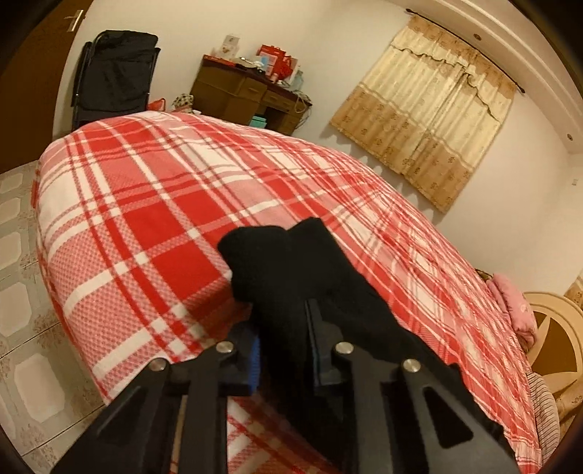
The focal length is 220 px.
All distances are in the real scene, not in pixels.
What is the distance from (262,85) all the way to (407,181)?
5.516 ft

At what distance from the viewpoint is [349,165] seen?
2.159 ft

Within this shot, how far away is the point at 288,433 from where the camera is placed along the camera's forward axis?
8.3 cm

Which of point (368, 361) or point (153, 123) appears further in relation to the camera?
point (153, 123)

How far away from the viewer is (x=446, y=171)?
1736mm

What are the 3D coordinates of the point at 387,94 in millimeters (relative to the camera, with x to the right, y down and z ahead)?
(1078, -1610, 1766)

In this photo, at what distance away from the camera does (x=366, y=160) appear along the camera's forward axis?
7.190ft

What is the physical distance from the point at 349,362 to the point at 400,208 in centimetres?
82.5

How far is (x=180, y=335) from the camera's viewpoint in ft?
0.291

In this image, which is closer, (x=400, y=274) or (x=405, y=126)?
(x=400, y=274)

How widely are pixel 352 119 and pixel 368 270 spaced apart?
2373 millimetres

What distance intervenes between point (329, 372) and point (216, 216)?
12.2 centimetres

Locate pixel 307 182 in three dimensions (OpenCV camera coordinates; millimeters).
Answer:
(32, -94, 312)

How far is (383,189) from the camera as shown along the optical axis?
873 millimetres

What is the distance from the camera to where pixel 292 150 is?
0.406 metres

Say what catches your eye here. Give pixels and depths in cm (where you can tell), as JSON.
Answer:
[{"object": "pants", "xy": [292, 263]}, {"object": "plaid sheet", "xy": [146, 219], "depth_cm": 11.4}, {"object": "brown dresser", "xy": [248, 95], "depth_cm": 146.2}, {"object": "black folding chair", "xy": [113, 77]}]

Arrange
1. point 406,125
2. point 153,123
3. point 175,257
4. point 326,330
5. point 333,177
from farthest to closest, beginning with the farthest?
point 406,125 > point 333,177 > point 153,123 > point 175,257 > point 326,330

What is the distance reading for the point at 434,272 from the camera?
419 mm
